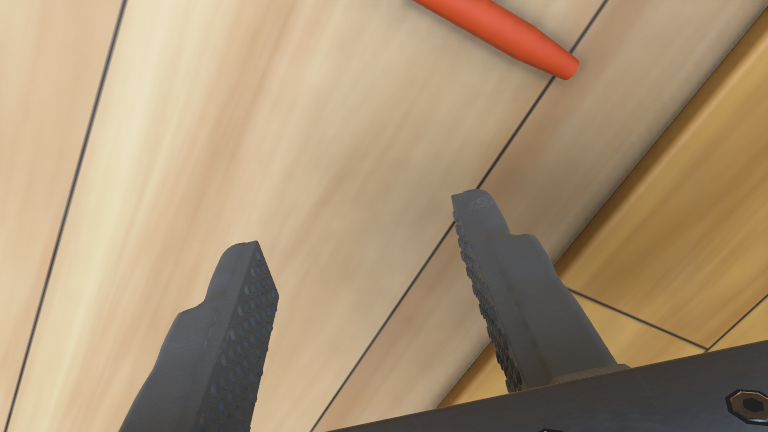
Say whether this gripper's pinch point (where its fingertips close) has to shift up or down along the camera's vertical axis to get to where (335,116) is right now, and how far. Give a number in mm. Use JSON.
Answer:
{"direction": "up", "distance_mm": 45}

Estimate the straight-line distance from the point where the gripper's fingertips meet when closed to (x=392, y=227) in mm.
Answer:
70

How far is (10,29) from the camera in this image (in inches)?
6.86

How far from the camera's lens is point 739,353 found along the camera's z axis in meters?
0.061

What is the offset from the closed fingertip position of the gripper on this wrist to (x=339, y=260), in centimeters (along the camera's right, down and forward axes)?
(-1.3, 1.0, 7.6)

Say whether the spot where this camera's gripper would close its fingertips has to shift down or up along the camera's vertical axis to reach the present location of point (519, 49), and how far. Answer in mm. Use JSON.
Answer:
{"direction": "up", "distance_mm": 63}

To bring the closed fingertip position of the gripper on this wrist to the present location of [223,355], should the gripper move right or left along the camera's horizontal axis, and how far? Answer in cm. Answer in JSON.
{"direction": "left", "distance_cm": 2.6}

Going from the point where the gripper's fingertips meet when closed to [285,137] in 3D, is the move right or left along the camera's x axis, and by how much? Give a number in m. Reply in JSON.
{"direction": "left", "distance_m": 0.030}

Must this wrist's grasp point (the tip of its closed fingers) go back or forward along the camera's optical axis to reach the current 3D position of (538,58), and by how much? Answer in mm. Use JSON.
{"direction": "forward", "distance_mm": 26}

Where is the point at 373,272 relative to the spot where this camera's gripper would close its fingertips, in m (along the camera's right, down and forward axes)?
(0.002, 0.016, 0.080)

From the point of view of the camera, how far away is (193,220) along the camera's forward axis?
0.214 m

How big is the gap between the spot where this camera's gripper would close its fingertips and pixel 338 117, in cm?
6.3

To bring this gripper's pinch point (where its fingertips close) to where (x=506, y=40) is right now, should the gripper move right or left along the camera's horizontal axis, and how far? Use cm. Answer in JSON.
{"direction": "right", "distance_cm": 4.6}

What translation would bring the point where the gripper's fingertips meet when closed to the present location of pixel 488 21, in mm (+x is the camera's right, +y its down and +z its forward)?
(39, -71, 18)

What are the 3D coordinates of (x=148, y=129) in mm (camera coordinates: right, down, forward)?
(-85, -31, 194)

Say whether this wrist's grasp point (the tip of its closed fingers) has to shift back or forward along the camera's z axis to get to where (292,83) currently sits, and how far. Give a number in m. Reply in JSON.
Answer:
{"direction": "forward", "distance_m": 0.036}

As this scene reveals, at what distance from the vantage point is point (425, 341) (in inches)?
10.06

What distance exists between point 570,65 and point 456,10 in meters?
0.044
